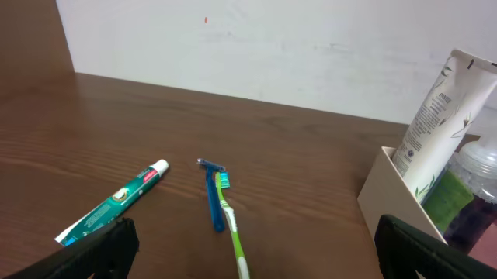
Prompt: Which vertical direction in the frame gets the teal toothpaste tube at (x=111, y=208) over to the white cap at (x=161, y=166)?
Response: up

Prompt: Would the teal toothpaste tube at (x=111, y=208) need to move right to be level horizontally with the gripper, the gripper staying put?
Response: Yep

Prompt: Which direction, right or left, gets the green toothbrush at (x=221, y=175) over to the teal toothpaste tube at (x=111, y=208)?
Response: left

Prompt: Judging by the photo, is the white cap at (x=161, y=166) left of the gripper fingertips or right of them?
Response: left

